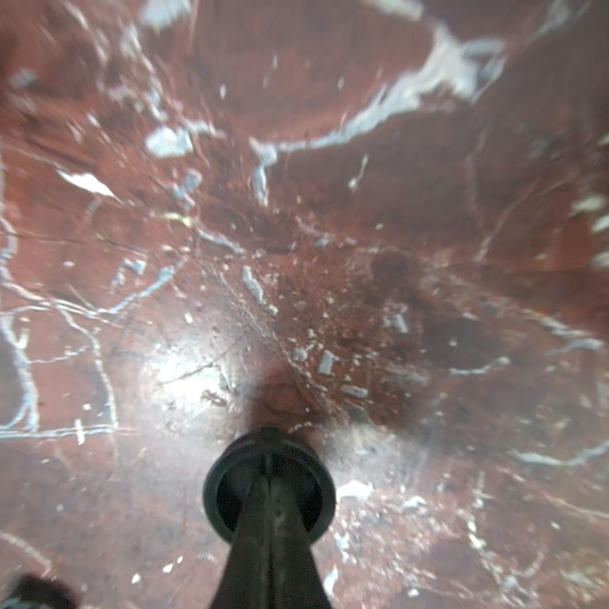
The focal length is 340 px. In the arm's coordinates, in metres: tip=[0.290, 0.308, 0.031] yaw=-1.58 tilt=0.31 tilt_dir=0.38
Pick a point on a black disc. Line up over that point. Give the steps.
Black disc: at (212, 490)
Spot straight below the gripper: (276, 453)
Error right in the image: about -0.016 m
Error up in the image: about 0.001 m
Image right, in the arm's axes = (cos(yaw), sin(yaw)) = (cos(-1.58), sin(-1.58)) = (-0.009, -1.000)
Image up, in the arm's axes = (-sin(yaw), cos(yaw)) = (1.000, -0.009)
Move = error right * image right + error up * image up = -0.016 * (-0.009, -1.000) + 0.001 * (1.000, -0.009) = (0.001, 0.016) m
Target = tip + move = (0.290, 0.308) + (0.001, 0.016) = (0.291, 0.324) m
Length of the move = sqrt(0.001^2 + 0.016^2) = 0.016 m
Lined up already (within 0.02 m)? 0.016 < 0.02, so yes
